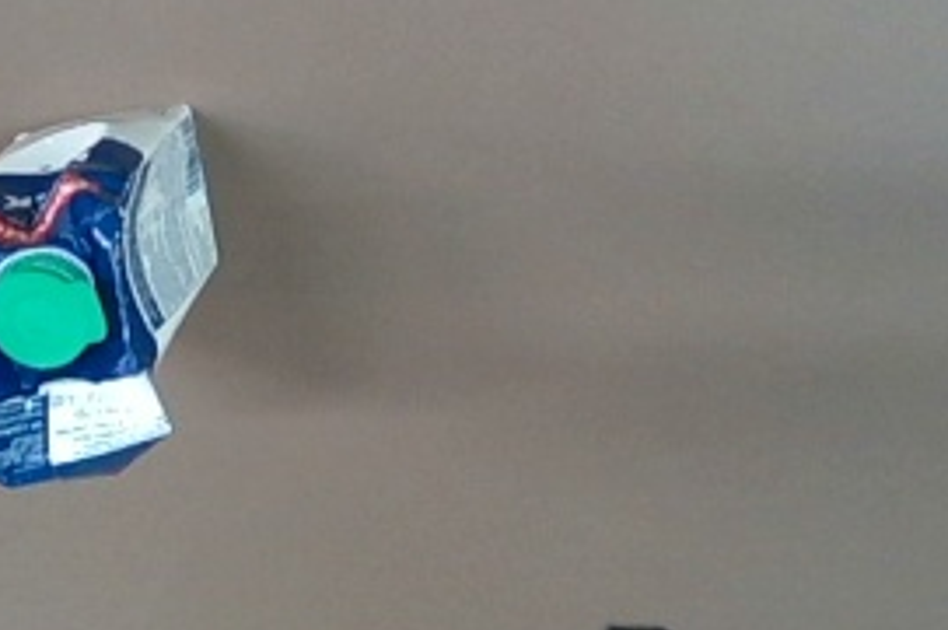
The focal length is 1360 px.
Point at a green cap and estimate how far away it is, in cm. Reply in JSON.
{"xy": [43, 309], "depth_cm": 38.1}
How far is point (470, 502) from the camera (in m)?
0.604
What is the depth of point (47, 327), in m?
0.382
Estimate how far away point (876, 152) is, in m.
0.573
